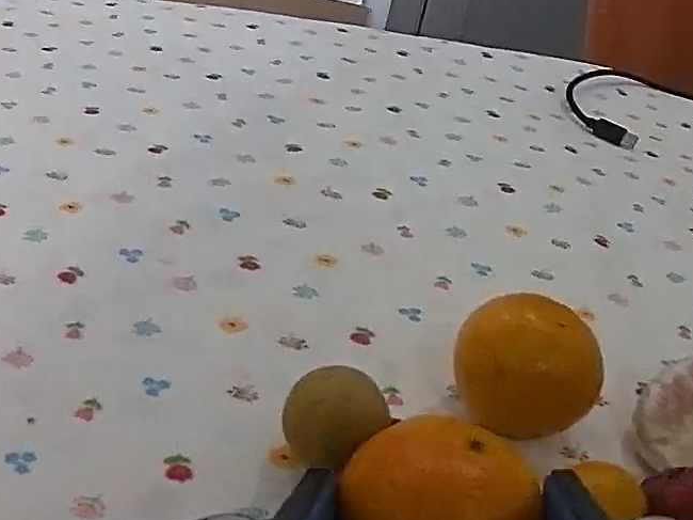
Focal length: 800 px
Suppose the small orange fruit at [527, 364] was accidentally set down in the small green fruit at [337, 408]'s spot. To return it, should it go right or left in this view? right
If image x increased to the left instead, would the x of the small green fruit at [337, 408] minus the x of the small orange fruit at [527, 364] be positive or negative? positive
